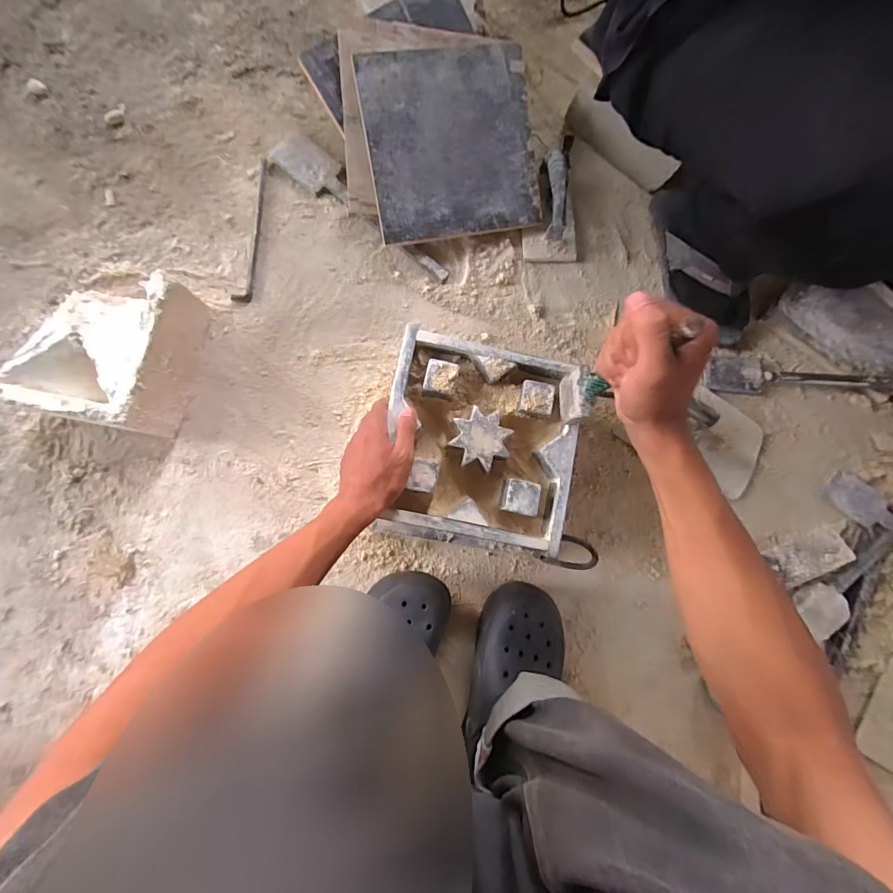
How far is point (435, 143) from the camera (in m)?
0.601
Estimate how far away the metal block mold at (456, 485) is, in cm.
50.5
